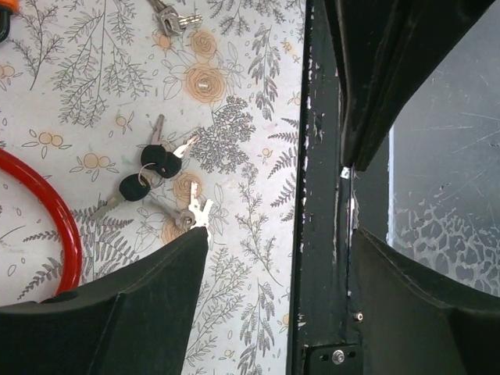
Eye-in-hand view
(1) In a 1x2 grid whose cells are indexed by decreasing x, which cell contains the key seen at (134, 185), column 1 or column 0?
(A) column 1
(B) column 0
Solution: (A)
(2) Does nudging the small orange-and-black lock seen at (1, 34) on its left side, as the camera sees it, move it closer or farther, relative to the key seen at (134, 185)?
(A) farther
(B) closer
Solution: (B)
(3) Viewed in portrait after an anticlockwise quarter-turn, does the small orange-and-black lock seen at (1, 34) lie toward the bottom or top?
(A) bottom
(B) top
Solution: (A)
